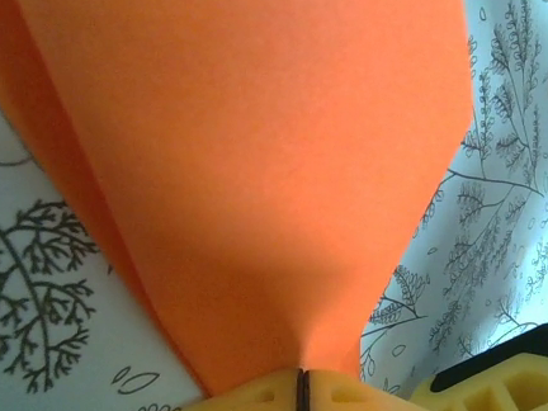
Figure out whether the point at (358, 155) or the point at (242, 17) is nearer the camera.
the point at (242, 17)
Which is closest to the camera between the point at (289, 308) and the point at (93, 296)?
the point at (93, 296)
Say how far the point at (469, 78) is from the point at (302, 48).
64 mm
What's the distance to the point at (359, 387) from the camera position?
80 mm
